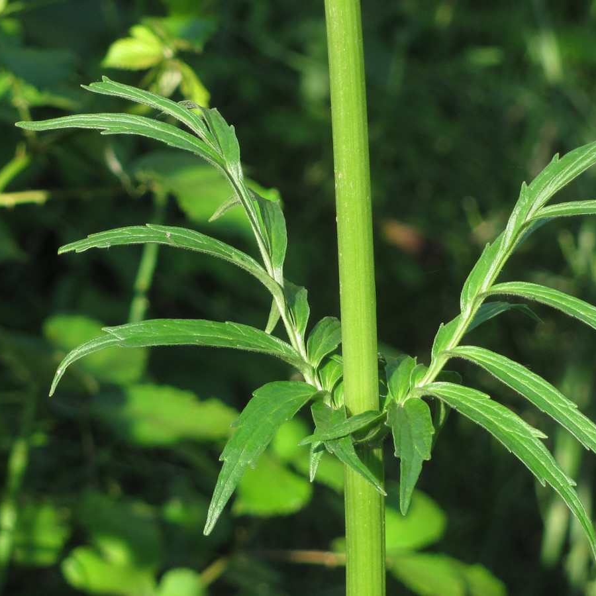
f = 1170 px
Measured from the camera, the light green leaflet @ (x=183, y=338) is 27.3 centimeters away.
